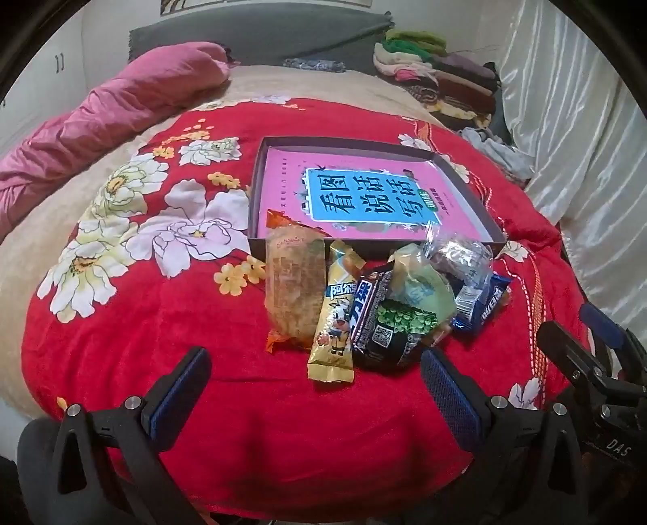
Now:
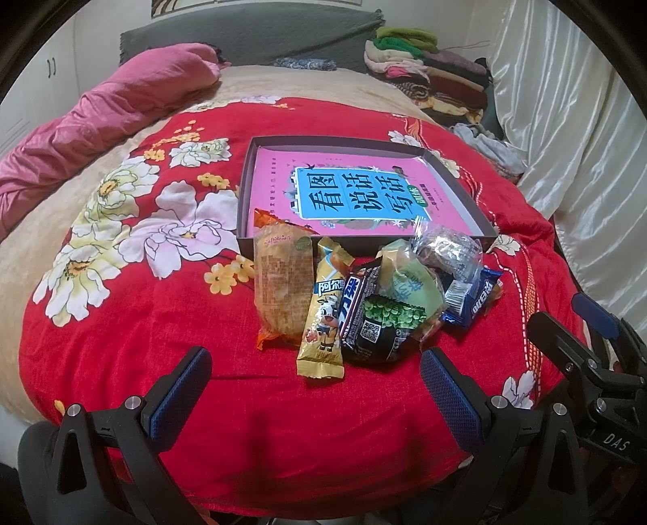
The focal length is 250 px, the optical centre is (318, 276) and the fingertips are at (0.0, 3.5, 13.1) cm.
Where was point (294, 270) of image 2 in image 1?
[307, 273]
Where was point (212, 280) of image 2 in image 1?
[222, 280]
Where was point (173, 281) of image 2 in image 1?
[182, 281]
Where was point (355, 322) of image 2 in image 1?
[366, 326]
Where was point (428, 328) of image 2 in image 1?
[438, 334]
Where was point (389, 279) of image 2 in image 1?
[401, 283]
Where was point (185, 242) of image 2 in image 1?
[195, 241]
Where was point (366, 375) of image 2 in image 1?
[376, 380]
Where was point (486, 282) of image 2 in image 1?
[496, 289]
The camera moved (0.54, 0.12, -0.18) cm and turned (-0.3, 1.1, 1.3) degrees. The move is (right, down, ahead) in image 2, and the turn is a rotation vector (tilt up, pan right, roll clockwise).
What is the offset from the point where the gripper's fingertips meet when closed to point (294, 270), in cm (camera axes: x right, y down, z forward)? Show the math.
Same point in image 1: (307, 273)
Lens distortion: small
With the camera's turn undone = (307, 273) rotated by (0.3, -1.1, -1.3) degrees = (302, 272)
Disparity in x = 302 - 294 = 8 px, too small to triangulate
Estimated depth ~ 18.0 cm
Right of the camera = (x - centre x) * depth / focal length = (294 - 318) * 18.0 / 250 = -1.7 cm
Down from the camera = (y - centre y) * depth / focal length = (270 - 276) * 18.0 / 250 = -0.4 cm
Offset = (right, down, depth) - fingertips = (-1.7, -0.4, 18.0) - (0.0, 3.5, 13.1) = (-1.7, -3.9, 4.9) cm
Between the fingers? no
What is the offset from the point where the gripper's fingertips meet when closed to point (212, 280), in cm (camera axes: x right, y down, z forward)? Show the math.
Same point in image 1: (222, 280)
Lens distortion: small
With the camera's turn undone = (222, 280) rotated by (0.3, -1.1, -1.3) degrees = (217, 281)
Disparity in x = 217 - 212 = 5 px, too small to triangulate
Estimated depth ~ 19.7 cm
Right of the camera ~ -8.9 cm
Down from the camera ~ 0.3 cm
Offset = (right, down, depth) - fingertips = (-8.9, 0.3, 19.7) - (0.0, 3.5, 13.1) = (-8.9, -3.2, 6.6) cm
Between the fingers? no
